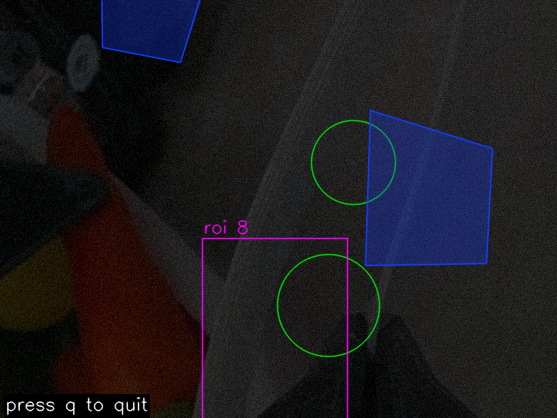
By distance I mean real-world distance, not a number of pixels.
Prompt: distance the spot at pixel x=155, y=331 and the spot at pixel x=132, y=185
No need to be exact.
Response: About 28 cm

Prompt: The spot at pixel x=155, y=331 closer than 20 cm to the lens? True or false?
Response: False

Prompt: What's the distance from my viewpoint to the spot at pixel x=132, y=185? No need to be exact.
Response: About 57 cm

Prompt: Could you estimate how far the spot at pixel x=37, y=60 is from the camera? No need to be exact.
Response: About 57 cm

